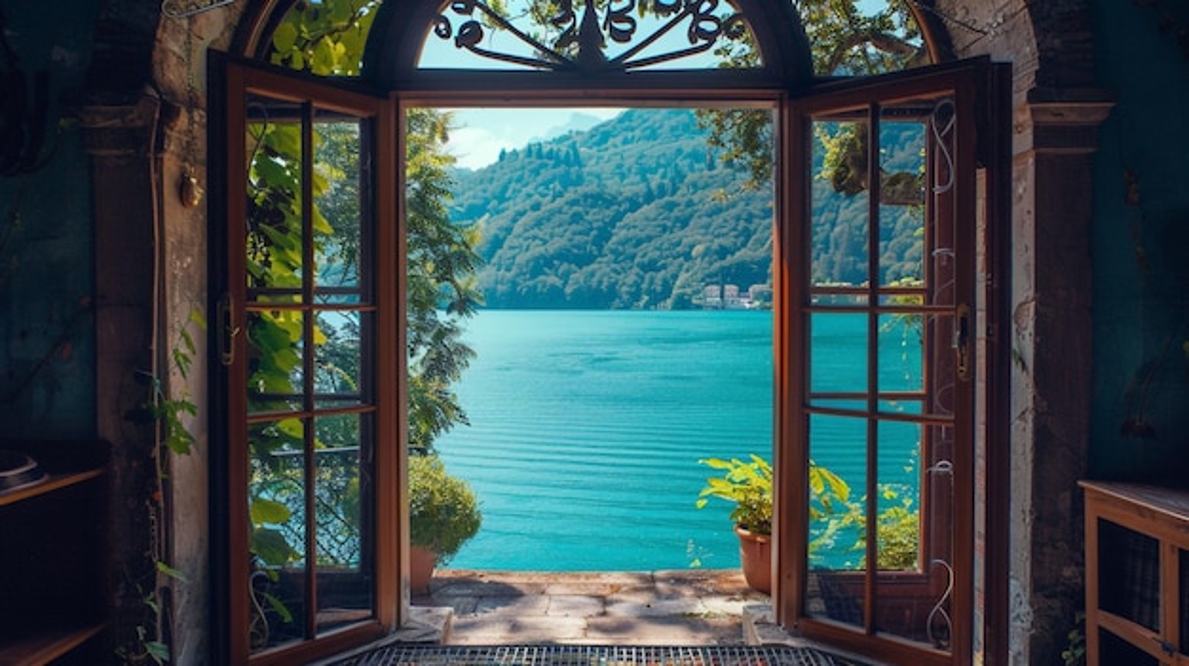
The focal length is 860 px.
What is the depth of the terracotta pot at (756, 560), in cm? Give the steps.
Opposite edges: (753, 531), (754, 590)
True size ≈ 28.0 cm
Size in pixels = √((754 - 753)² + (590 - 531)²) = 59 px
Depth = focal length × true size / size in pixels = 860 × 28.0 / 59 = 408.1 cm
